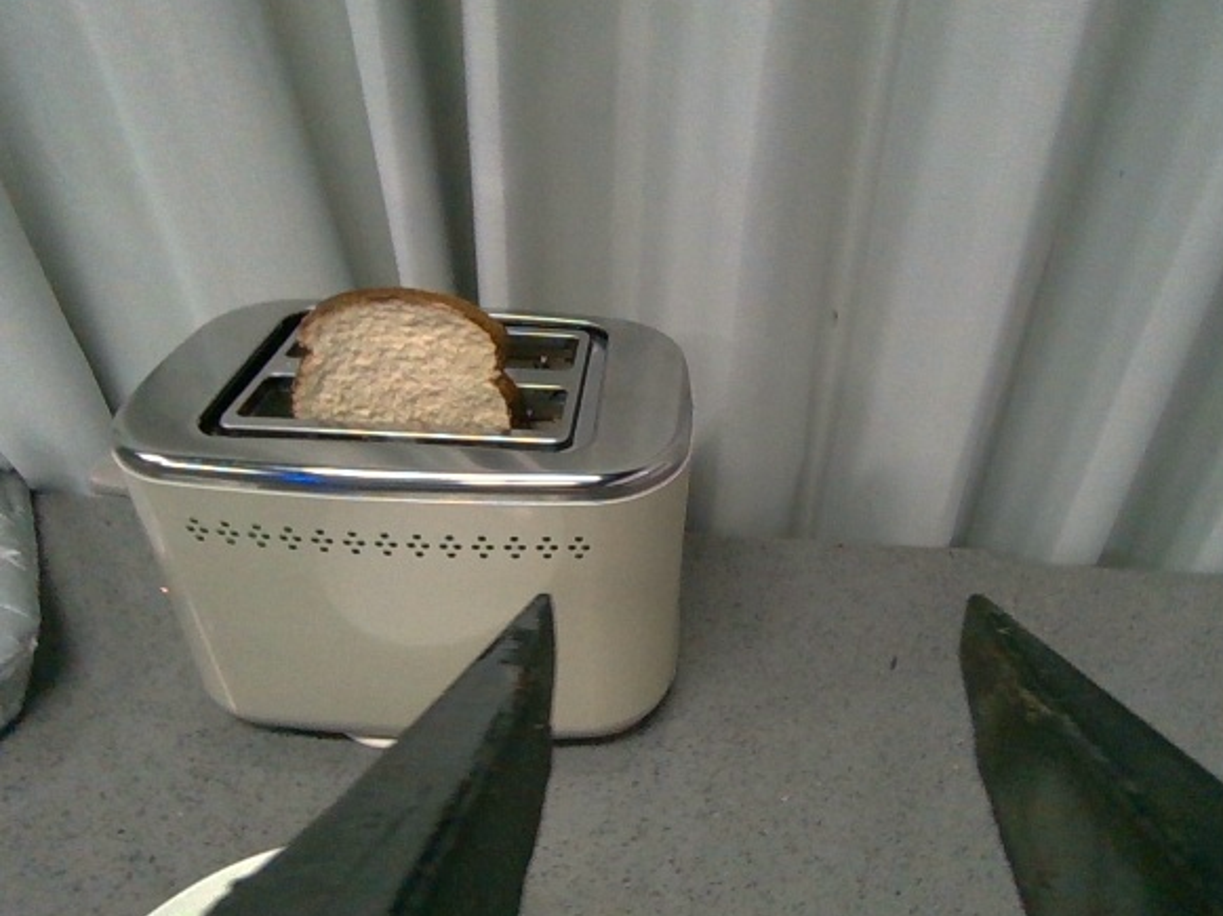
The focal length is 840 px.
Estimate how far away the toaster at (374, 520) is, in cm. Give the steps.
Actual size ≈ 23.4 cm
Opposite edges: (135, 508), (680, 537)
Size in pixels = √((680 − 135)² + (537 − 508)²) = 546 px
Distance from the camera = focal length × actual size ÷ size in pixels = 840 × 23.4 ÷ 546 = 36.0 cm
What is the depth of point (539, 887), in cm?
38.0
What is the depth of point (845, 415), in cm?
60.0
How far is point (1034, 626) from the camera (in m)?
0.541
